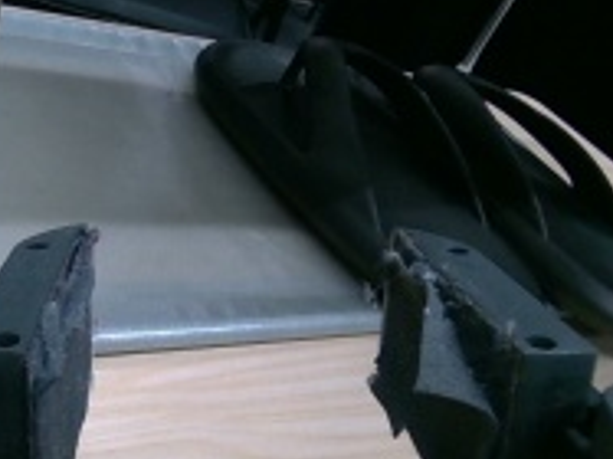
The distance from the camera to the point at (x=119, y=342) comes out to 25.7 centimetres.
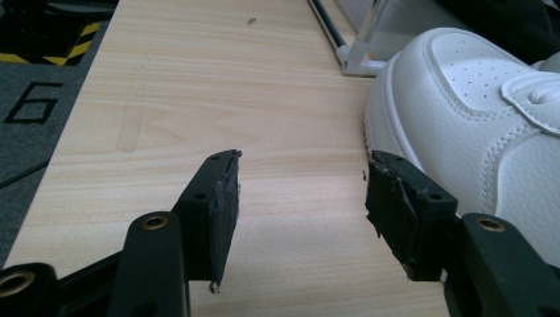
The distance from the camera to the rack leg at (x=359, y=60) comes out to 21.5 centimetres.
